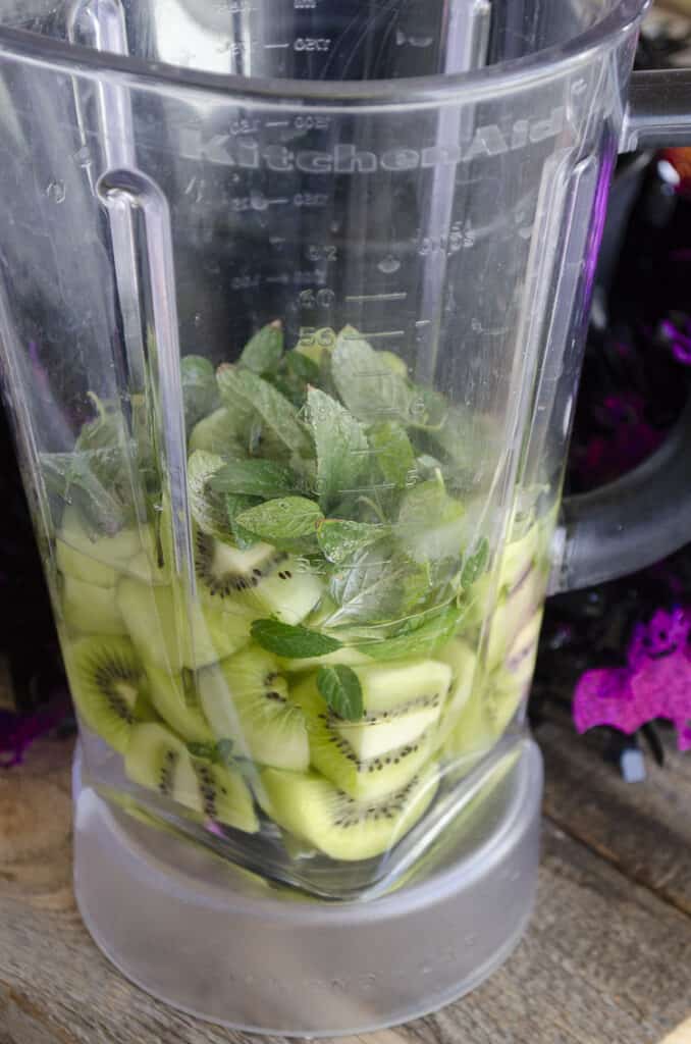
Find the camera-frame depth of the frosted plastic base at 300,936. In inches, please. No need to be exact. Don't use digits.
twenty-two inches
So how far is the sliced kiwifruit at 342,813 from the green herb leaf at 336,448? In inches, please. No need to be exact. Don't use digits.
four inches
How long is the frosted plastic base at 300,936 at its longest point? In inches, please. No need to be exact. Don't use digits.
five inches
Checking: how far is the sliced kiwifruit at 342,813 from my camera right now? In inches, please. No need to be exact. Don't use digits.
twenty inches
